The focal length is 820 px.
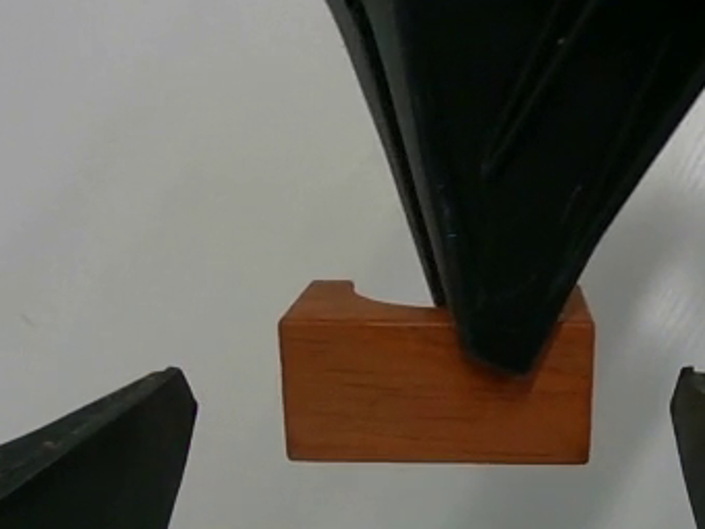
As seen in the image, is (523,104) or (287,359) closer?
(523,104)

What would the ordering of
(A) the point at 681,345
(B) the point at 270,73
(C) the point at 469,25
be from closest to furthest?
(C) the point at 469,25, (A) the point at 681,345, (B) the point at 270,73

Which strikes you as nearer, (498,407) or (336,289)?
(498,407)

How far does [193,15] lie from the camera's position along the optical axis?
0.531 meters

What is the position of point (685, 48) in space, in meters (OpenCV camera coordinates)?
(0.055, -0.036, 0.128)

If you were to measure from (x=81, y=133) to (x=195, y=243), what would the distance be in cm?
11.3

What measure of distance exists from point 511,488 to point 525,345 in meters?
0.281

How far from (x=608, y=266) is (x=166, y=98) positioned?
0.948 feet

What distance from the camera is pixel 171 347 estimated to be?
1.578 ft

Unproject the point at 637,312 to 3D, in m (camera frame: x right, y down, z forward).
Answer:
(0.146, 0.024, 0.399)

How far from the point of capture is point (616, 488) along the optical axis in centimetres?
38.3

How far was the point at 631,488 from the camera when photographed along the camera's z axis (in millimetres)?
381

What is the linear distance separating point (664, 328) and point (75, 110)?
384 mm

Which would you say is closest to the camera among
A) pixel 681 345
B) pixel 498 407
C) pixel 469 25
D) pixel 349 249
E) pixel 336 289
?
pixel 469 25

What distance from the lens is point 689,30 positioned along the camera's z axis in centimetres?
12.8

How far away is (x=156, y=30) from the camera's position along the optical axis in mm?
537

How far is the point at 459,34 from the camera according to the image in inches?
5.03

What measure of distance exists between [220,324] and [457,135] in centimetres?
35.8

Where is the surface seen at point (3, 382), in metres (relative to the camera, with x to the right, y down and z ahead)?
(-0.206, 0.071, 0.512)

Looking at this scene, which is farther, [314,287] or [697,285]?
[697,285]

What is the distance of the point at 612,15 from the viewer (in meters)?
0.129

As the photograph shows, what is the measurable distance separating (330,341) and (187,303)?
13.52 inches

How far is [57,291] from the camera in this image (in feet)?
1.690
